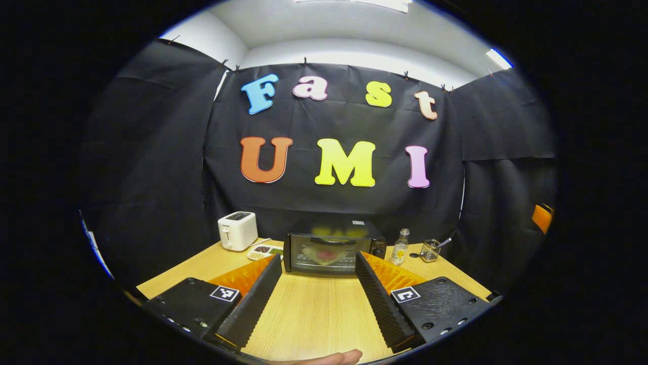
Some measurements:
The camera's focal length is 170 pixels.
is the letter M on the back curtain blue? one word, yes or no No
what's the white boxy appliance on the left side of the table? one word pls Toaster
Where along the depth axis is the spot at (373, 174), counting from the camera? [mm] 871
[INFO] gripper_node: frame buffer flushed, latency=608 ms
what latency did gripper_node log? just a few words 608 ms
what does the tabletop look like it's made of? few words Light-coloured wood
How far into the scene is the electric oven located at (331, 250), counting from the camera? [mm] 483
